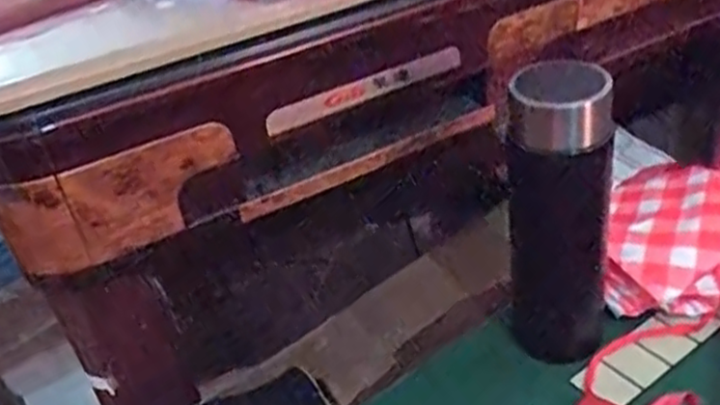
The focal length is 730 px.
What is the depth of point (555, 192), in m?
0.454
